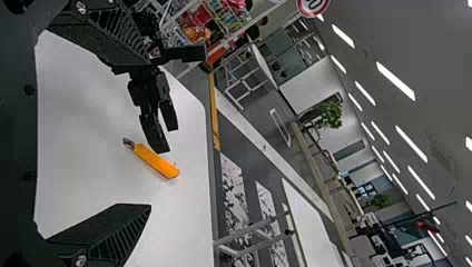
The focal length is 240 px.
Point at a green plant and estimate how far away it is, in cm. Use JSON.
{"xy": [330, 120], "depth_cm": 782.4}
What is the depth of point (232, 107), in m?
3.797
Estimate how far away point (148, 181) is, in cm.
51.7
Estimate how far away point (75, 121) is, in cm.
44.1
